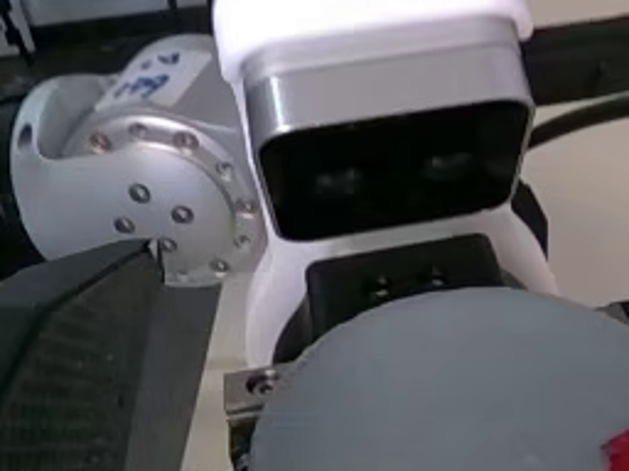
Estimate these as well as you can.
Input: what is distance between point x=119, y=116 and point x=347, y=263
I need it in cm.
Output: Roughly 9.4 cm.
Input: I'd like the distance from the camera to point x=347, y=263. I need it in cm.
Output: Roughly 16.6 cm.
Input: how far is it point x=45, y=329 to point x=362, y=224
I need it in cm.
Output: Roughly 8.5 cm.
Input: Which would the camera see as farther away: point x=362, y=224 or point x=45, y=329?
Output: Point x=362, y=224.
